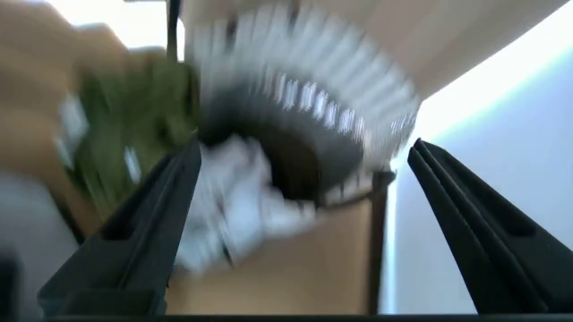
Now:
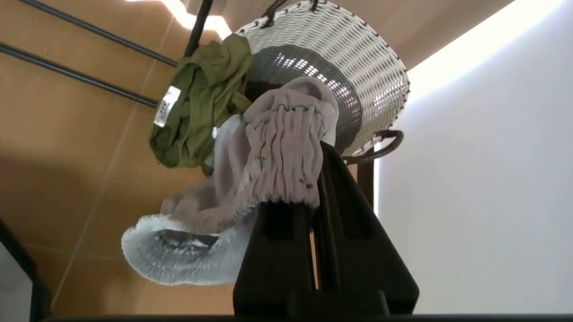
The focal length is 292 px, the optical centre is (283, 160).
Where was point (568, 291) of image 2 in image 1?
out of view
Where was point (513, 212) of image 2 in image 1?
out of view
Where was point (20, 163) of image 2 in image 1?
out of view
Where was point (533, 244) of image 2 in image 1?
out of view
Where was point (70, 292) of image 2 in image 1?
out of view
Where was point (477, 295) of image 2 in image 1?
out of view
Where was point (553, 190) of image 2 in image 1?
out of view
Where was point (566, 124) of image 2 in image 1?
out of view
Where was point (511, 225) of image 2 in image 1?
out of view
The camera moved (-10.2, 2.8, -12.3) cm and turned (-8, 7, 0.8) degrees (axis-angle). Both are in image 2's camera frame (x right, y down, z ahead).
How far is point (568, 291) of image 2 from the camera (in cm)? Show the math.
In image 1: out of view, so can't triangulate
Depth by eye ~ 54.4 cm
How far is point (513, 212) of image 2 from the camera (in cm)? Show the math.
In image 1: out of view, so can't triangulate
Depth by eye ~ 63.9 cm
